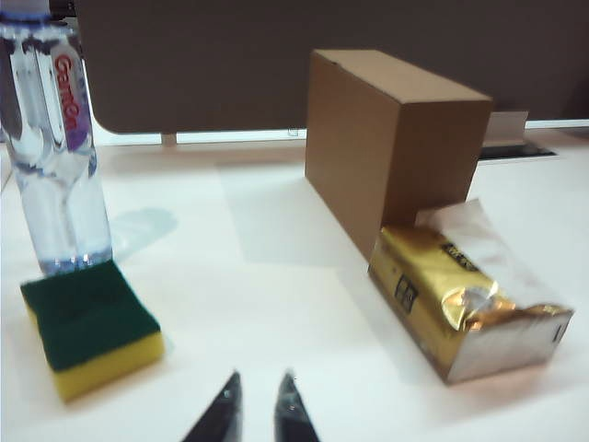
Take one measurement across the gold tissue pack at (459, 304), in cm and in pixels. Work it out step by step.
Real span ≈ 7.8 cm
Edge pixels: (428, 358), (479, 271)
Span in the image = √((479 - 428)² + (358 - 271)²) = 101 px
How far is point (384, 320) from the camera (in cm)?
36.4
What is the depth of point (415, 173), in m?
0.375
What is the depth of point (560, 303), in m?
0.325
